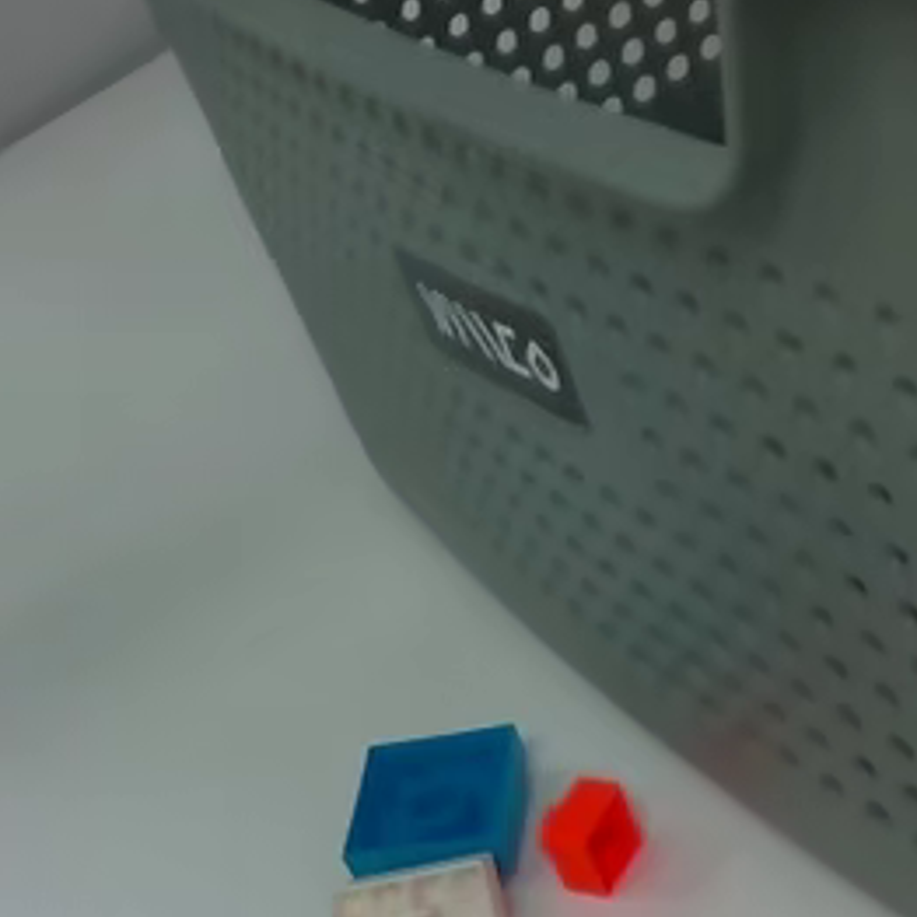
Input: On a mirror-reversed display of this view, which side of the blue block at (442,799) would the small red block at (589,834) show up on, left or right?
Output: left
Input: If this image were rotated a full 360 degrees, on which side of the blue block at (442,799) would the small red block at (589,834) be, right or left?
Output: right
